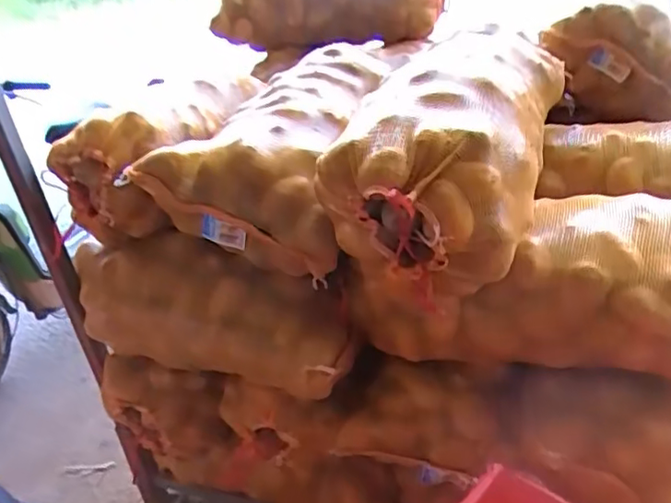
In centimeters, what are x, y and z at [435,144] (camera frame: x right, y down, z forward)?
(13.6, -14.6, 80.5)

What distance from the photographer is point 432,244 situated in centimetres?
82.1

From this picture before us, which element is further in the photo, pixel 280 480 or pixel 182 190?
pixel 280 480

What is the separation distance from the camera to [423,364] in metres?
1.101

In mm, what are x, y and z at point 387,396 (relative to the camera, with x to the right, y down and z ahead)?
(97, 269, 1102)

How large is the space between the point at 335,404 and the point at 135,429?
1.683 ft

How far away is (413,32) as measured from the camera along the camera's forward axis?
1.834m

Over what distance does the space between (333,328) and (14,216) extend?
1500 millimetres

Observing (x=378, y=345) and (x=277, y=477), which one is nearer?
(x=378, y=345)

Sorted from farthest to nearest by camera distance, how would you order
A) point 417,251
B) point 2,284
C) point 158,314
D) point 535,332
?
point 2,284
point 158,314
point 535,332
point 417,251

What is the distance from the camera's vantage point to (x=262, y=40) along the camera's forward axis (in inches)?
73.91

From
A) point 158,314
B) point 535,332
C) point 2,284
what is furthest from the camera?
point 2,284

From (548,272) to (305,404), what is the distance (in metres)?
0.546

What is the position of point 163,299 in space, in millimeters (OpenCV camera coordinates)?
(-344, 97, 1188)

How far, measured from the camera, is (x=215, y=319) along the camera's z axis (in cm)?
111.8

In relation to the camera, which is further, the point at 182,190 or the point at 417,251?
the point at 182,190

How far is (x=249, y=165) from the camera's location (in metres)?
1.023

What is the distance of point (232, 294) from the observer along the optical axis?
1.099 meters

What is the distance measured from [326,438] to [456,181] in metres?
0.581

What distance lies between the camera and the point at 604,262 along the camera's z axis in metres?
0.895

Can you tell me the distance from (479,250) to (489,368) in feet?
0.961

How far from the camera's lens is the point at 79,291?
1283 mm

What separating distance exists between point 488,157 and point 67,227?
3.653ft
